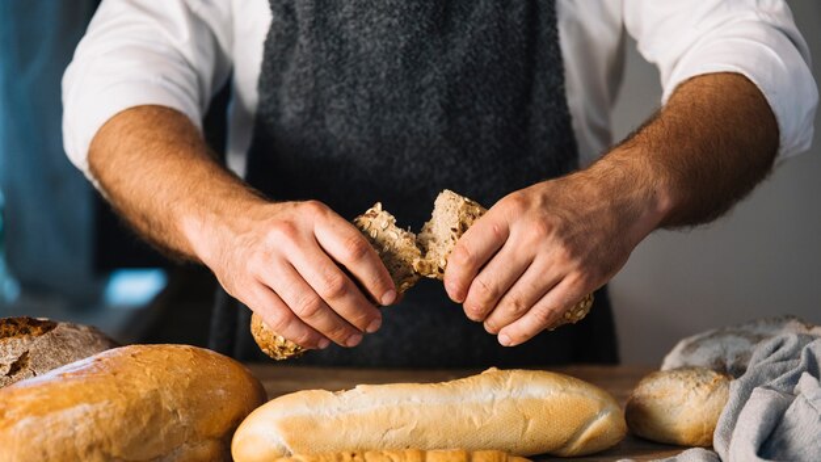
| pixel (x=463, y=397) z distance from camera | 41.7 inches |
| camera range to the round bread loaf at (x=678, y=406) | 43.8 inches |
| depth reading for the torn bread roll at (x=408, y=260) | 43.8 inches |
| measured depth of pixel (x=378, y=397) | 41.2 inches |
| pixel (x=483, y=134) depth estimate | 54.5 inches |
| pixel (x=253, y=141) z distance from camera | 57.5 inches |
